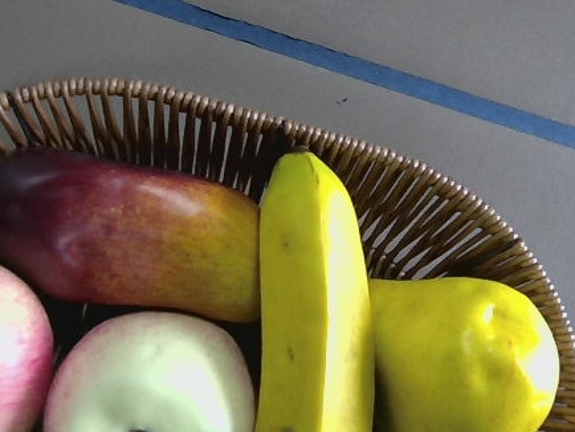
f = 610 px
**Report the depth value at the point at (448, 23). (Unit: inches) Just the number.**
12.1

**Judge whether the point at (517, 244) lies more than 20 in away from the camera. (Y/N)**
N

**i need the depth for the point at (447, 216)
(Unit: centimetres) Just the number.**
25.7

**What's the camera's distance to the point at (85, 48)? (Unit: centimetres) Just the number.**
28.6

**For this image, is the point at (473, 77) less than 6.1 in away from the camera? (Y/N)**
N

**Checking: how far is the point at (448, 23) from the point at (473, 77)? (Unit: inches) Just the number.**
1.2

